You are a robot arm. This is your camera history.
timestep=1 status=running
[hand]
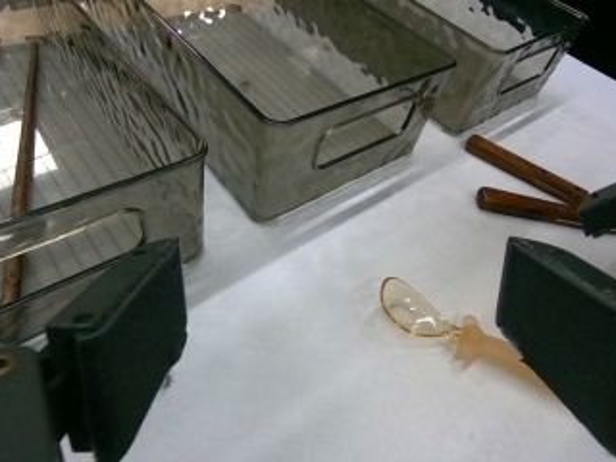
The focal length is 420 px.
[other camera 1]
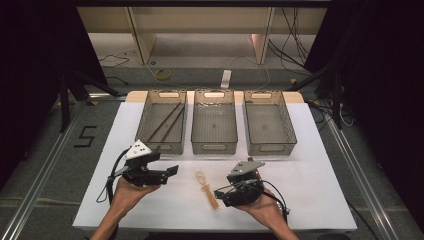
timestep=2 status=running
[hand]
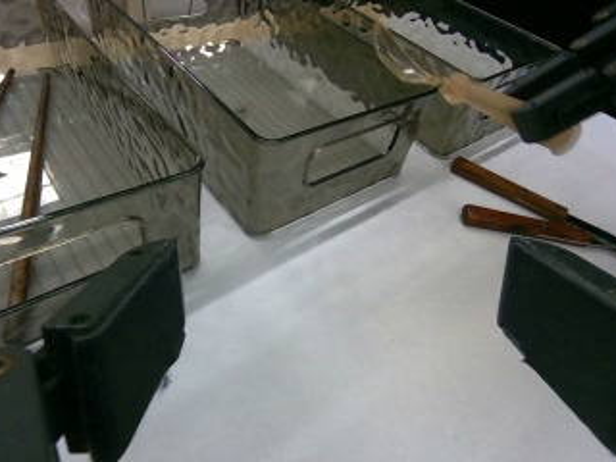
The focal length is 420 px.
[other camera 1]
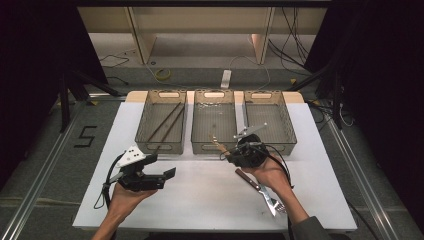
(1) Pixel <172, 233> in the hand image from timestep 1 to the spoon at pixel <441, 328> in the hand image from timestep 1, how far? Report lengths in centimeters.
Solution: 15.2 centimetres
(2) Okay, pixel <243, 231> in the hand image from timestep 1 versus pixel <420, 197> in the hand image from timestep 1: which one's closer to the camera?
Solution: pixel <243, 231> in the hand image from timestep 1
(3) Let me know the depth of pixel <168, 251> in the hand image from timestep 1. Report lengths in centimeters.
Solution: 9.0 centimetres
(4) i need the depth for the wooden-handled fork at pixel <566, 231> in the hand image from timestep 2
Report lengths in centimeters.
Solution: 31.4 centimetres
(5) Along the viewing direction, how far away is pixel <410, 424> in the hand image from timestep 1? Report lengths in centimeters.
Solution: 19.5 centimetres
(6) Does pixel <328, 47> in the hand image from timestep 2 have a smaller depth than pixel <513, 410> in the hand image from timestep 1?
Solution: no
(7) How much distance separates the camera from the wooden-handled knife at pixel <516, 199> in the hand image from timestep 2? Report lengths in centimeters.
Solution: 33.8 centimetres
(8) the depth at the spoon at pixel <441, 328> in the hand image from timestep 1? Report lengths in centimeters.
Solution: 23.1 centimetres
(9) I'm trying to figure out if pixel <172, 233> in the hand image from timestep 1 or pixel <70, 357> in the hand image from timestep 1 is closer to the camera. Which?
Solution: pixel <70, 357> in the hand image from timestep 1
